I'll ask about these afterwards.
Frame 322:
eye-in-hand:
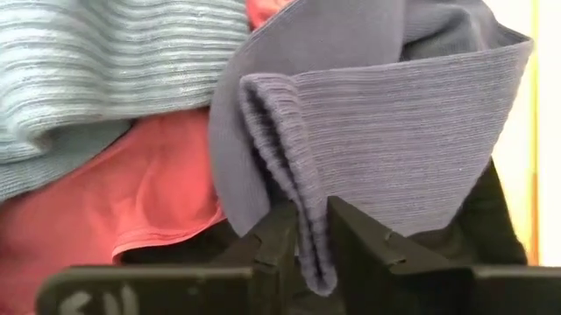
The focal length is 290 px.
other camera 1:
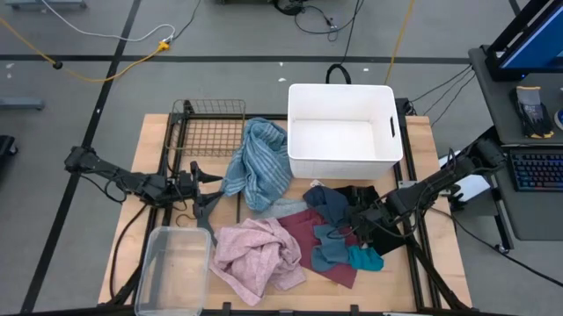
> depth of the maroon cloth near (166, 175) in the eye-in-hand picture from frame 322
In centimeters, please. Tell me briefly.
12.0 cm, roughly.
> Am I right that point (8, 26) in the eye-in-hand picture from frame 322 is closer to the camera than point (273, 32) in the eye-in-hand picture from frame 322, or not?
Yes
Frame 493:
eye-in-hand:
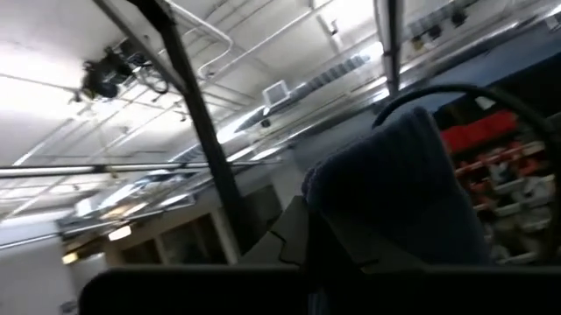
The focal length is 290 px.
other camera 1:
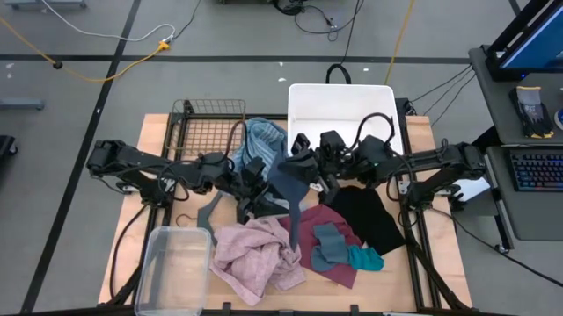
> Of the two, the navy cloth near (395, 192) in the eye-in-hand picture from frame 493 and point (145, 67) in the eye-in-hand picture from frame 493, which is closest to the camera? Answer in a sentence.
The navy cloth near (395, 192) in the eye-in-hand picture from frame 493 sits closer.
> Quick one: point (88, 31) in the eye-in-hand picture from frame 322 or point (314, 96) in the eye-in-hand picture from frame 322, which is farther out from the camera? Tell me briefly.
Point (314, 96) in the eye-in-hand picture from frame 322, by depth.
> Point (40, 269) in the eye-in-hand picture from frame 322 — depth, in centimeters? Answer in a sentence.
The depth is 11.6 cm.
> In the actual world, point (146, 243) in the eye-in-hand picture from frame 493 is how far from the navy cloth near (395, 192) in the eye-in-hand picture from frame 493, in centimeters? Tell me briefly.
Around 590.3 cm, point to point.
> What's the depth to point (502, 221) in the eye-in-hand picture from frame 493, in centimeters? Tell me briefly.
Estimated at 184.5 cm.
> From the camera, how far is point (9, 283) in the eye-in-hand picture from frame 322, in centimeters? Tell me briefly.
Roughly 11.3 cm from the viewpoint.
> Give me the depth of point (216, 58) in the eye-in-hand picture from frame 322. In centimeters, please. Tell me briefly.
11.2 cm from the camera.
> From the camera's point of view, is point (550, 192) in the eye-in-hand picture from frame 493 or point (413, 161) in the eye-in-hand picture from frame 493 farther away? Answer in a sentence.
Point (550, 192) in the eye-in-hand picture from frame 493 is further away.
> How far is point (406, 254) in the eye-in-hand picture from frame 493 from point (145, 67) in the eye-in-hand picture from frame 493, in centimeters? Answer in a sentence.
They're about 286.2 cm apart.
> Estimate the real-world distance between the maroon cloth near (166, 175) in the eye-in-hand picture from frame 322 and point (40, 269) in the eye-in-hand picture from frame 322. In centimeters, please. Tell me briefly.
Estimated: 6.4 cm.
